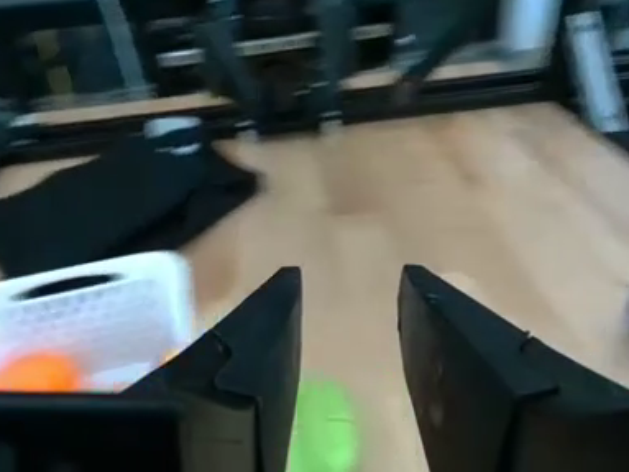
Query: After going 13 inches forward, am I still short of the orange ball located at (40, 372)?
Result: no
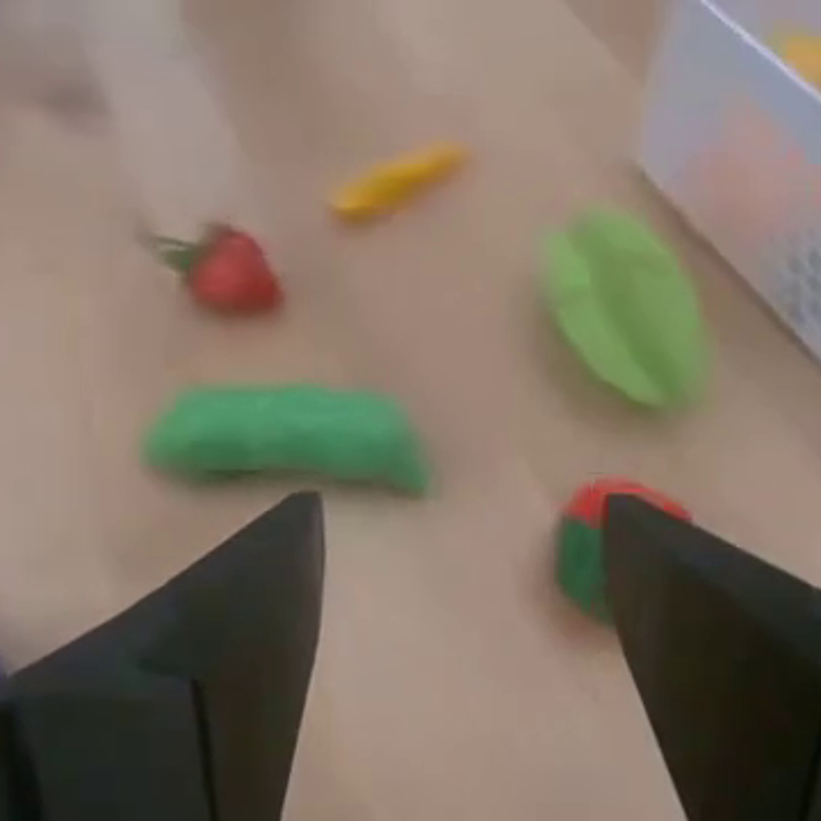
Query: After going 10 inches forward, am I still short of the red toy strawberry located at (222, 265)?
Result: no
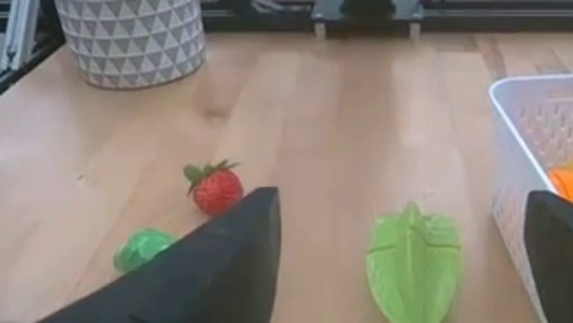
Query: After going 5 inches forward, am I still short of the strawberry located at (217, 187)?
Result: yes
